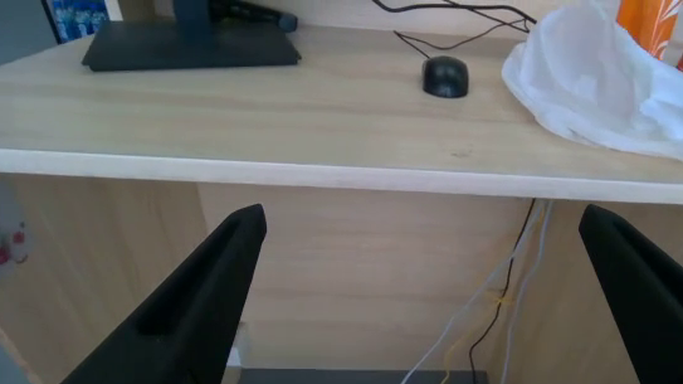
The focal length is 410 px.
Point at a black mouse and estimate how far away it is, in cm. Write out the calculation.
Position in the image: (444, 71)
Edges: (423, 76), (468, 76)
Span in pixels = 468 − 423 = 45 px
Physical span ≈ 5.0 cm
Depth = focal length × physical span ÷ span in pixels = 410 × 5.0 ÷ 45 = 45.6 cm
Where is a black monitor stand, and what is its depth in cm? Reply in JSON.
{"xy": [190, 43], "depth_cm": 49.3}
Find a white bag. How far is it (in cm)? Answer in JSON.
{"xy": [606, 96], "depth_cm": 33.7}
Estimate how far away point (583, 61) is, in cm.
36.4
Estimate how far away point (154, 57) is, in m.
0.450
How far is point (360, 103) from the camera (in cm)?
40.9
